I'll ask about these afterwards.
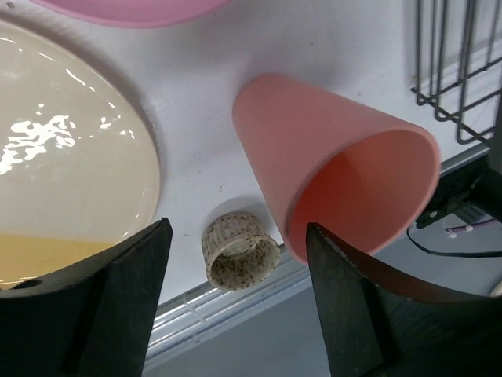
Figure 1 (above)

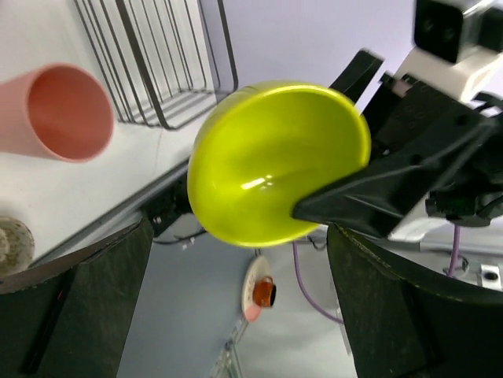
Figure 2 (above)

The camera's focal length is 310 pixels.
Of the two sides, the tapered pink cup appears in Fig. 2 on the left.
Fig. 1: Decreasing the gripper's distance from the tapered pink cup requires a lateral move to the right.
